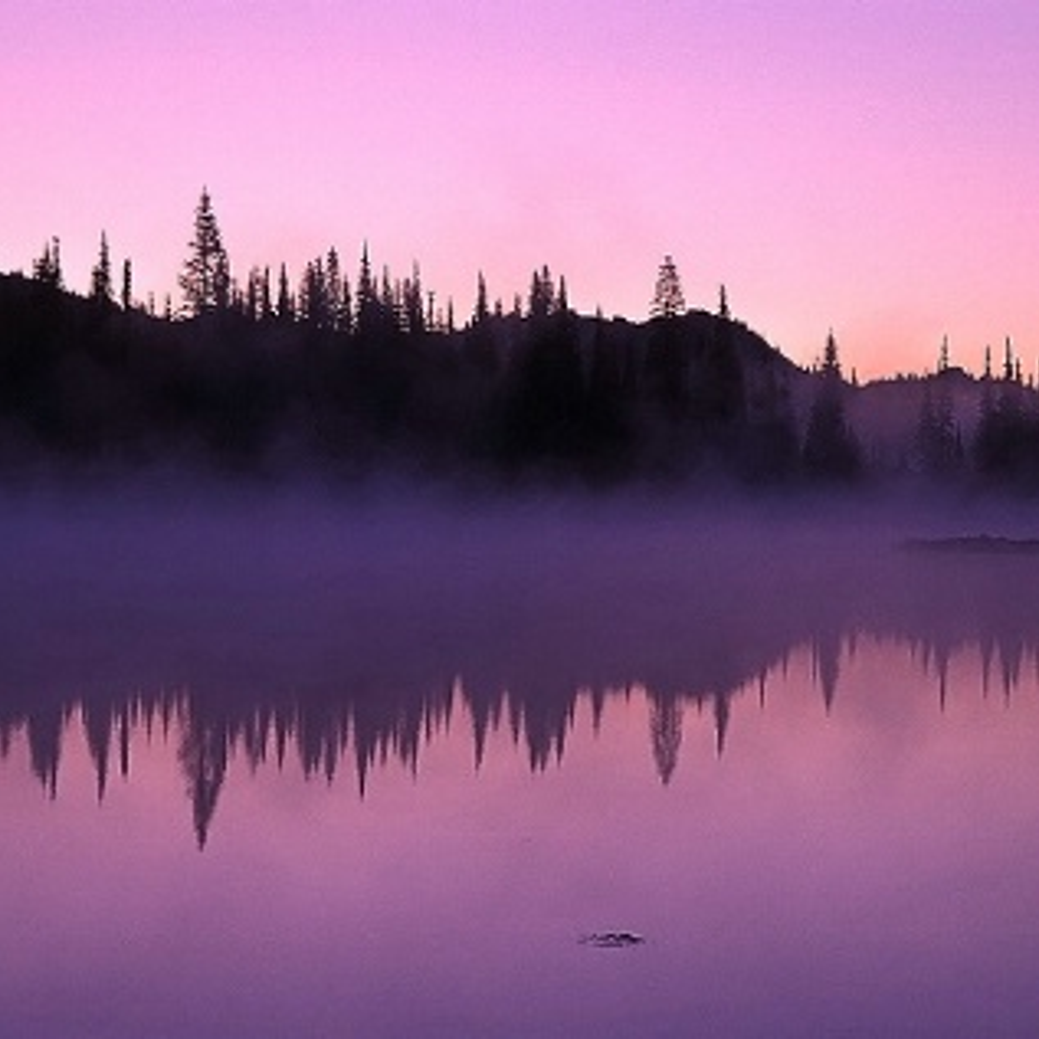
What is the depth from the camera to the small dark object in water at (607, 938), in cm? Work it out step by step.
Edges: (578, 939), (645, 939)
Physical size parallel to the image plane ≈ 39.8 cm
Size in pixels = 645 − 578 = 67 px
Focal length ≈ 1760 px
Distance = focal length × physical size ÷ size in pixels = 1760 × 39.8 ÷ 67 = 1045.5 cm
